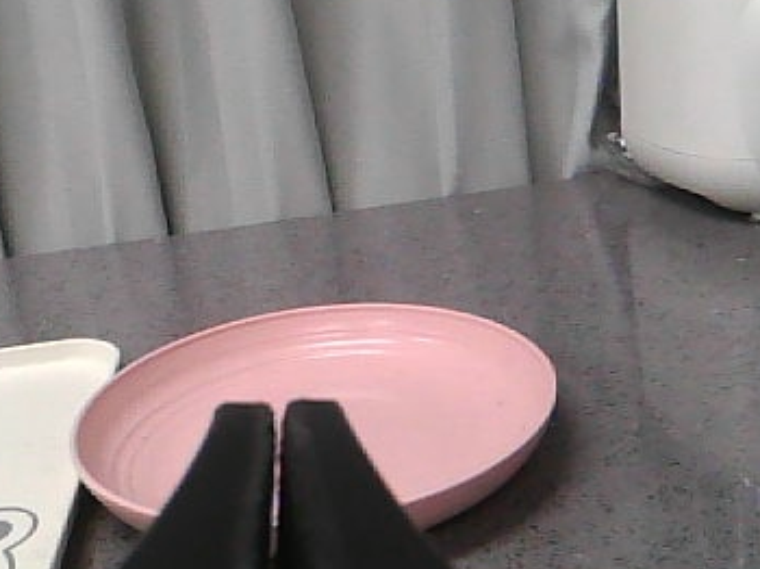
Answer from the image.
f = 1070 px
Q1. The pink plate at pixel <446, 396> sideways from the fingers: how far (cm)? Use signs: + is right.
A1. 7.5

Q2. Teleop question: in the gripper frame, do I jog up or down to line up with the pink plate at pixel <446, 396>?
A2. down

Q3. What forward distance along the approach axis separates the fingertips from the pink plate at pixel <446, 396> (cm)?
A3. 30.2

